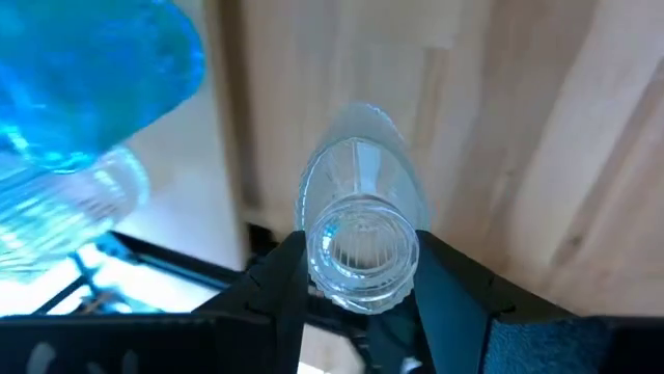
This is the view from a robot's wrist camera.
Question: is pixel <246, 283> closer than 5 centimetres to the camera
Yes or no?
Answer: No

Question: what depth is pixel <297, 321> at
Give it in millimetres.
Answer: 79 millimetres

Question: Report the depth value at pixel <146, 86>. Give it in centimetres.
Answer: 14.6 centimetres

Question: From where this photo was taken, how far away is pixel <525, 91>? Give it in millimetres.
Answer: 170 millimetres

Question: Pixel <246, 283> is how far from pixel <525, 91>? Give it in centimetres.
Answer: 16.8 centimetres

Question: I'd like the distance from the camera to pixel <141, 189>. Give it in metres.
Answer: 0.247 metres

